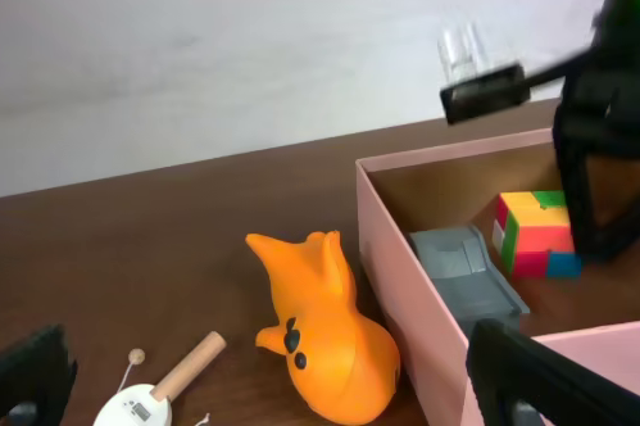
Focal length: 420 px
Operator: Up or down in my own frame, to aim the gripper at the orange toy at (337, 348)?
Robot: down
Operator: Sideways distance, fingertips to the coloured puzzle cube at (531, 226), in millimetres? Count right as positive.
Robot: +193
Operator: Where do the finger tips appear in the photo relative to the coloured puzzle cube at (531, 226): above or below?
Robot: below
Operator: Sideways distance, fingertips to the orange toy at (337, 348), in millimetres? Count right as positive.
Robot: +35
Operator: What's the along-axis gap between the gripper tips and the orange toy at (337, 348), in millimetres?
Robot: 94
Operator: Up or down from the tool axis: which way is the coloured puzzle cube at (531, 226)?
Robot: down
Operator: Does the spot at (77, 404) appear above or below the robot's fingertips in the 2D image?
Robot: below
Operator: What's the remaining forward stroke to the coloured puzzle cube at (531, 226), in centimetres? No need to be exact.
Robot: 20
